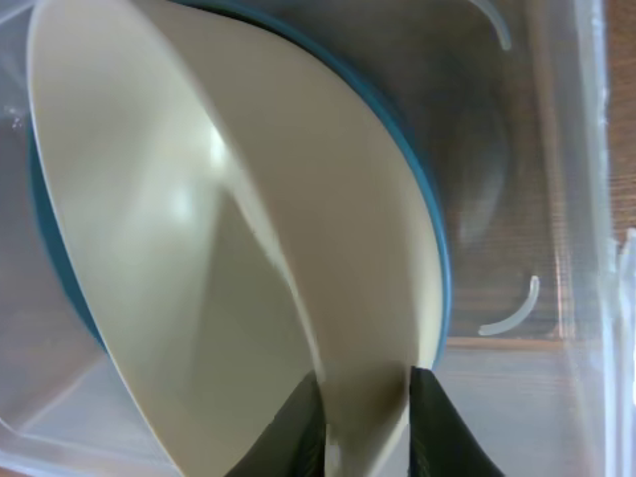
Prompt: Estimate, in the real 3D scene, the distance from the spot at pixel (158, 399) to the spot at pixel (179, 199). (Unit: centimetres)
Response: roughly 8.8 cm

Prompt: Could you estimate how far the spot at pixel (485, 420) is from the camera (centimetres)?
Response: About 21.7 cm.

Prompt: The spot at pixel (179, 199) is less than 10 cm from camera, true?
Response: nope

